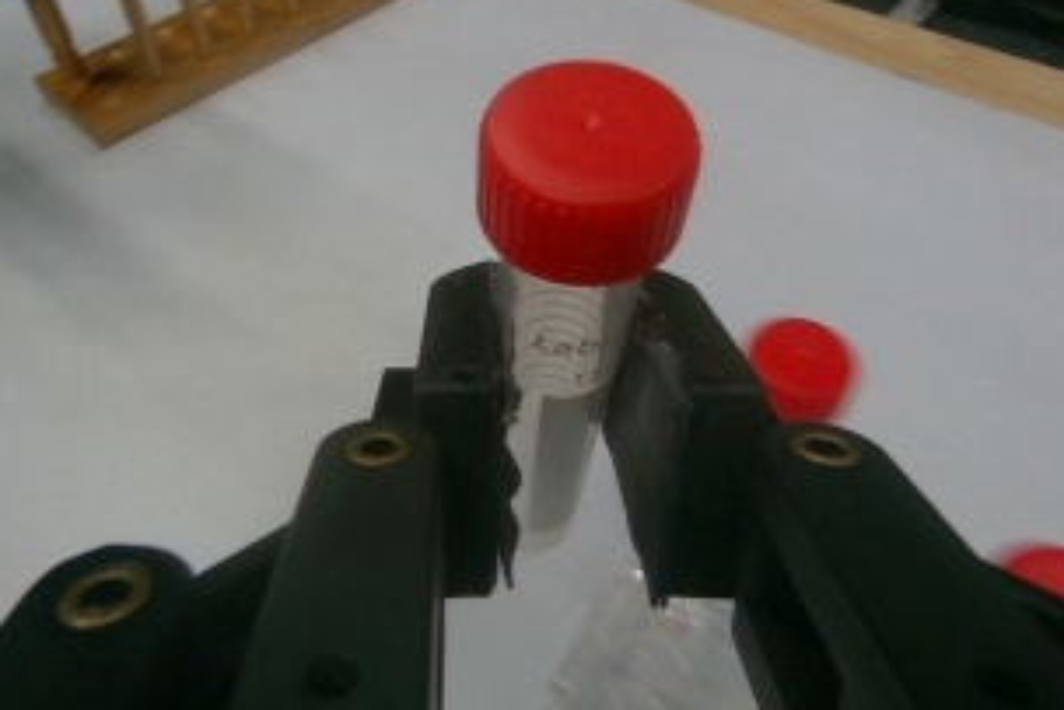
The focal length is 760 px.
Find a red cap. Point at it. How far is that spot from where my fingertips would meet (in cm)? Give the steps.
Where the fingertips would meet: at (541, 334), depth: about 11.2 cm
Red cap: at (589, 141), depth: about 6.4 cm
Forward = object depth - fingertip depth = 6.4 - 11.2 = -4.8 cm
Right of the fingertips: about 0.0 cm
Down from the fingertips: about -1.9 cm
Total distance = sqrt(forward^2 + right^2 + down^2) = sqrt((-4.8)^2 + 0.0^2 + (-1.9)^2) = 5.2 cm
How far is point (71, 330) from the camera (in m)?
0.31
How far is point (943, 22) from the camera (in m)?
1.59
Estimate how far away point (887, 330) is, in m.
0.31
